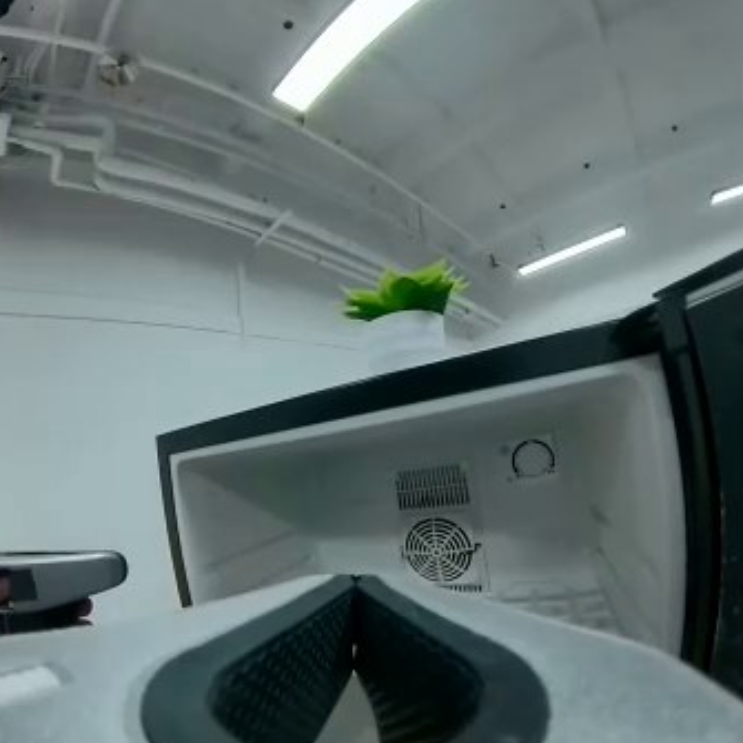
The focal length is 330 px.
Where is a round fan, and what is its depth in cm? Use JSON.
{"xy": [440, 548], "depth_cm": 37.7}
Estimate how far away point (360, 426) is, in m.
0.211
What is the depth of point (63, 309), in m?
1.545
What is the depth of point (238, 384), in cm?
228.2
